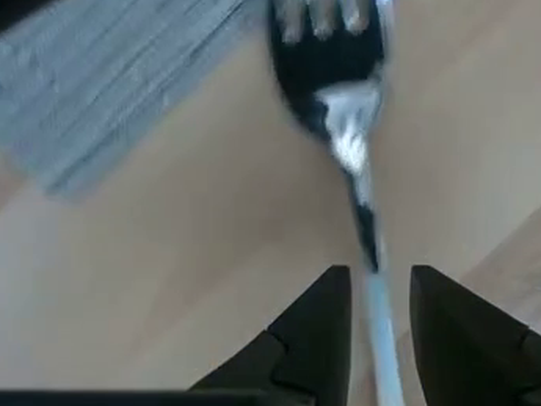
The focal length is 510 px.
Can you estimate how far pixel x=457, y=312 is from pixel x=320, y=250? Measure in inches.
The distance is about 1.9 in.
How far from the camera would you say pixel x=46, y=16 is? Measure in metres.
It's about 0.105 m away.
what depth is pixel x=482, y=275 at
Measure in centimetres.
It's roughly 13.0 cm from the lens.
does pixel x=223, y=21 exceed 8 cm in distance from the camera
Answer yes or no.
Yes
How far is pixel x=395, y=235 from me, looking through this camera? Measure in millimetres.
Roughly 124 mm.
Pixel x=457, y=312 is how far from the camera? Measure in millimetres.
Approximately 78 mm.
